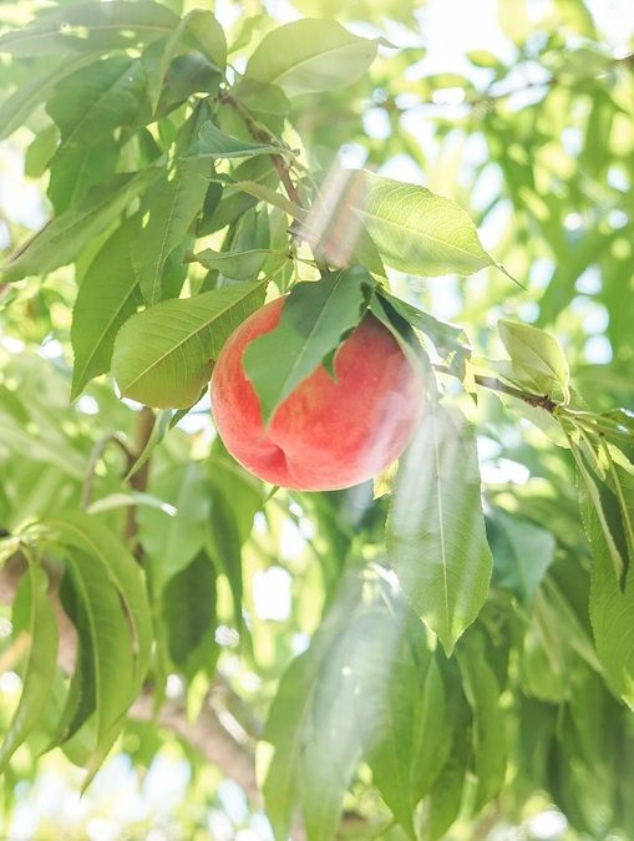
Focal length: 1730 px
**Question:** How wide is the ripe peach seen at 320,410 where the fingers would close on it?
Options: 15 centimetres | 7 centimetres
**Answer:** 7 centimetres

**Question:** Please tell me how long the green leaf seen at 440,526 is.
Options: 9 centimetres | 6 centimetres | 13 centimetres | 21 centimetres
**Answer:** 9 centimetres

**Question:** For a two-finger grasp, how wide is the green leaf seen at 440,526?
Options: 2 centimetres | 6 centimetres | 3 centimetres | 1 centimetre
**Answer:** 3 centimetres

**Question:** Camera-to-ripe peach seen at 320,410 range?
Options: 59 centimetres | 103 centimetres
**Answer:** 59 centimetres

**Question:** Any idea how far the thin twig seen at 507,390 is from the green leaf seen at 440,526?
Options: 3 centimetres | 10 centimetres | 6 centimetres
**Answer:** 6 centimetres

